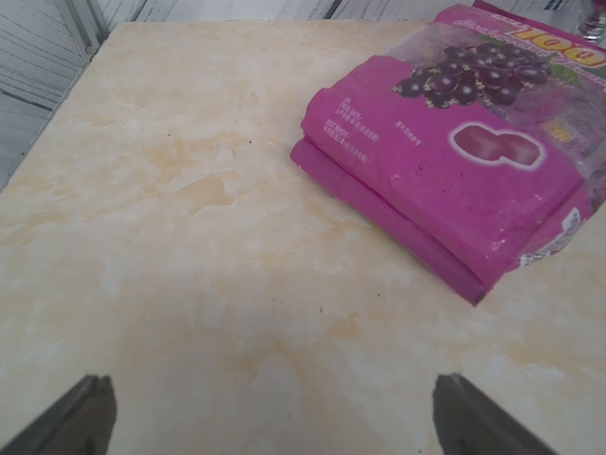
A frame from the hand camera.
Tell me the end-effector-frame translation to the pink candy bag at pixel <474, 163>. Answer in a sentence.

The gripper-frame move from the fingertips to the pink candy bag at pixel <474, 163> is 10 centimeters to the right, 3 centimeters up and 8 centimeters forward.

